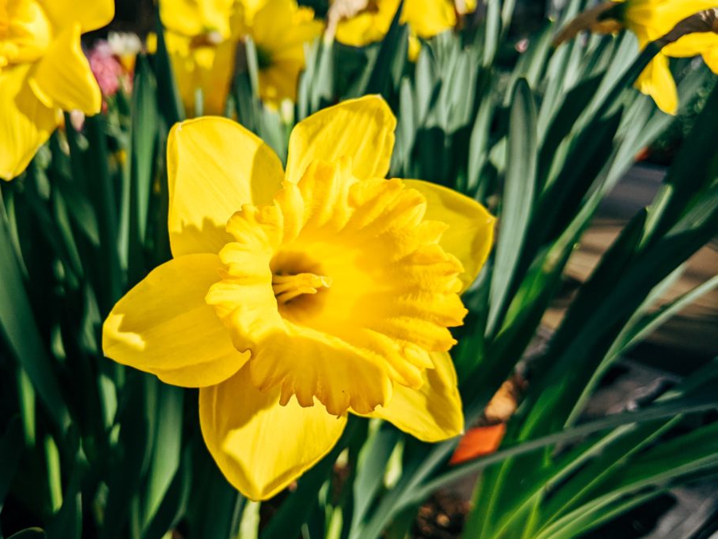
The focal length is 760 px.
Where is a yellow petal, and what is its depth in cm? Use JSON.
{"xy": [263, 435], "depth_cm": 17.1}
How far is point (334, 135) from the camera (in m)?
0.18
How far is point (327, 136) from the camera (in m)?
0.18
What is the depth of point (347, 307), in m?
0.20
